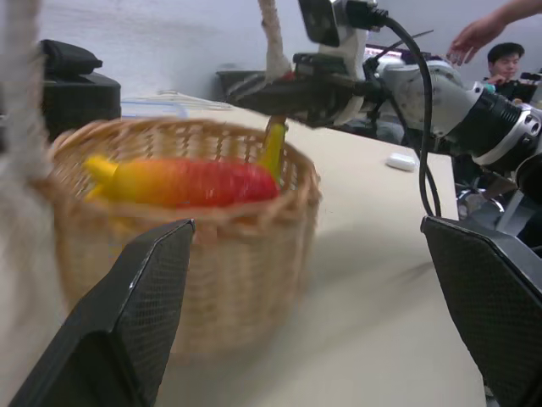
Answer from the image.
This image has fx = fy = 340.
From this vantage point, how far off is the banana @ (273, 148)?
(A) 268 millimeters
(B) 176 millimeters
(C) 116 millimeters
(A)

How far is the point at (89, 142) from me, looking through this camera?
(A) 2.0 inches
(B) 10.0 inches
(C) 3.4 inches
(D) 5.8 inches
(B)

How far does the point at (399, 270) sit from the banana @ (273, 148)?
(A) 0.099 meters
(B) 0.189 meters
(B)

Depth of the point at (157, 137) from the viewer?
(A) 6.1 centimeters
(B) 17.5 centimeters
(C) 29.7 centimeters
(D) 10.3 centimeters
(C)

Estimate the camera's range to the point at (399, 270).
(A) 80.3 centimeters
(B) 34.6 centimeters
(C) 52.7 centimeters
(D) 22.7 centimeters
(B)

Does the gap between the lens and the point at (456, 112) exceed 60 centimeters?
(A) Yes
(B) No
(B)

